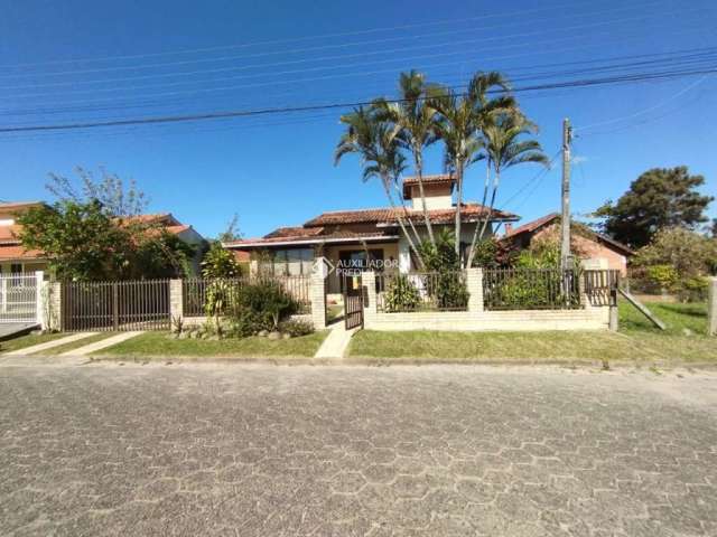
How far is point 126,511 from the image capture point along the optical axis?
243 centimetres

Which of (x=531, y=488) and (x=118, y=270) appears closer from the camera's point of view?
(x=531, y=488)

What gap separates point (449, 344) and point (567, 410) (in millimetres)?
3893

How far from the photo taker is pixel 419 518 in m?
2.34

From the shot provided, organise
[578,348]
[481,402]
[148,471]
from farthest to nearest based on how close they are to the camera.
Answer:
[578,348] → [481,402] → [148,471]

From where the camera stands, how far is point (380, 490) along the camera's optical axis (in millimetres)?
2658

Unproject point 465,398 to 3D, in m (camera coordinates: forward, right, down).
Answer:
(4.80, 1.49, 1.81)

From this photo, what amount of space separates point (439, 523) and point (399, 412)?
79.5 inches

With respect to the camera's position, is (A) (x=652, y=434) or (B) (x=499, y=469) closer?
(B) (x=499, y=469)

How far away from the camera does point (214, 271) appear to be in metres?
13.2

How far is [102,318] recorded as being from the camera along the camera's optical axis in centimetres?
1169

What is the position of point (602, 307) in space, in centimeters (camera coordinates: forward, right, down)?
(936, 659, 105)

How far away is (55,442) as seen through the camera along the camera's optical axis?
356 cm

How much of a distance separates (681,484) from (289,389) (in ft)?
14.8

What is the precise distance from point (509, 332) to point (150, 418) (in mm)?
8143

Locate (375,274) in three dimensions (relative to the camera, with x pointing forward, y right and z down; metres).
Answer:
(10.33, 0.52, 0.18)

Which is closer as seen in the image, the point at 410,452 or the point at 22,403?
the point at 410,452

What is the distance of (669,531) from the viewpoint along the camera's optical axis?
2189 millimetres

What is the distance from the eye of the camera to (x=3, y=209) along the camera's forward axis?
2278 cm

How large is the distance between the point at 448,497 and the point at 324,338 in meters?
6.82

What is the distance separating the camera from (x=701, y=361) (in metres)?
6.32

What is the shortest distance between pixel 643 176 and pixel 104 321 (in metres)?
48.1

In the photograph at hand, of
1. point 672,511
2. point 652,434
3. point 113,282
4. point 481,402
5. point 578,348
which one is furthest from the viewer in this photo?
point 113,282
